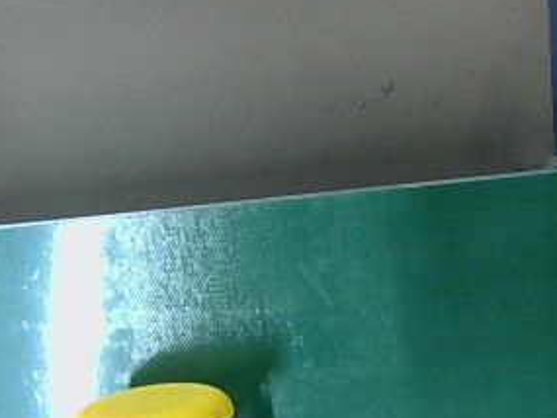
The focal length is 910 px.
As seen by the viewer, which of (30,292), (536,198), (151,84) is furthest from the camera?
(151,84)

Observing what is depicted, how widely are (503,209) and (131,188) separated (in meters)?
0.137

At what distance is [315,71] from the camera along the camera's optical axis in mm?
293

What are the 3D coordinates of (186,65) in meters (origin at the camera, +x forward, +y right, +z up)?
(0.302, -0.030, 0.047)

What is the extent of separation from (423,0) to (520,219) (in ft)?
0.325

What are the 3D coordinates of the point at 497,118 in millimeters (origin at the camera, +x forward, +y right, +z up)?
(282, 68, 28)

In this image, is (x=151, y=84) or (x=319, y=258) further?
(x=151, y=84)

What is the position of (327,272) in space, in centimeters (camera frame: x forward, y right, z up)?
(22.4, 1.2, -1.6)

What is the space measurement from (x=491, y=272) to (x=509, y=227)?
0.038 feet

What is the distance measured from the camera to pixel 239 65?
298 millimetres

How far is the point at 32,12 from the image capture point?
312mm

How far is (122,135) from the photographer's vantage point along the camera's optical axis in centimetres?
30.6

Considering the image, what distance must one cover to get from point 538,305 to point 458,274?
2.0 cm

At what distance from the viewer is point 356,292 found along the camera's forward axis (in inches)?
8.80

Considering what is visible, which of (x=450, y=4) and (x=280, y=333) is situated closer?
(x=280, y=333)

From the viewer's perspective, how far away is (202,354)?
0.232 meters

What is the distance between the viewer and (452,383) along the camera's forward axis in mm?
220

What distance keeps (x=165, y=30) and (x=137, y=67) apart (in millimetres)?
15

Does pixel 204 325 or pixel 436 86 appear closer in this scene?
pixel 204 325

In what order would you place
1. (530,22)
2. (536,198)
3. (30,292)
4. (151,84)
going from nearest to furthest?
(536,198)
(30,292)
(530,22)
(151,84)

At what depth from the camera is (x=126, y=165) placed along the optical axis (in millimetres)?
306

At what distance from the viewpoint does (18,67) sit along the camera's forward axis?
31.3cm

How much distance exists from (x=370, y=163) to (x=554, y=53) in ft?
0.212
